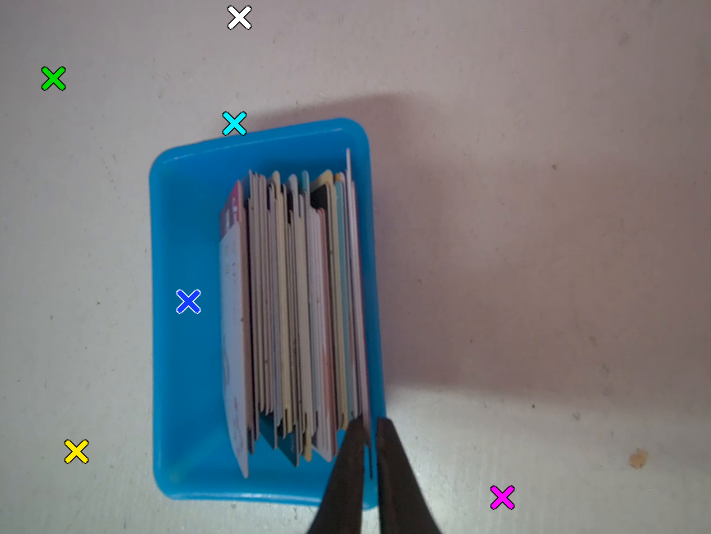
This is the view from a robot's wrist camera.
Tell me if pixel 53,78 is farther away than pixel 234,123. yep
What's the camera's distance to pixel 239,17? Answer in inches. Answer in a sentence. Relative to the camera, pixel 239,17 sits at a depth of 6.8 inches.
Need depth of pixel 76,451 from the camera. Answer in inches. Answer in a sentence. The z-distance from the camera to pixel 76,451 is 7.2 inches.
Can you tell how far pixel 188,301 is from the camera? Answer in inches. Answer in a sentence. In this image, the depth of pixel 188,301 is roughly 5.1 inches.
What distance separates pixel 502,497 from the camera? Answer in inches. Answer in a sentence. Looking through the camera, pixel 502,497 is about 5.1 inches away.
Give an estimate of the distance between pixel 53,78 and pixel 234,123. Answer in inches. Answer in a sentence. Measured in 3D, the distance from pixel 53,78 to pixel 234,123 is 5.6 inches.
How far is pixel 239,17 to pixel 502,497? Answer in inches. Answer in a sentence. The real-world distance between pixel 239,17 and pixel 502,497 is approximately 10.5 inches.
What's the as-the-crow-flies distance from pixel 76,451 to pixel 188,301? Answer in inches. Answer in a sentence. The distance from pixel 76,451 to pixel 188,301 is 5.4 inches.
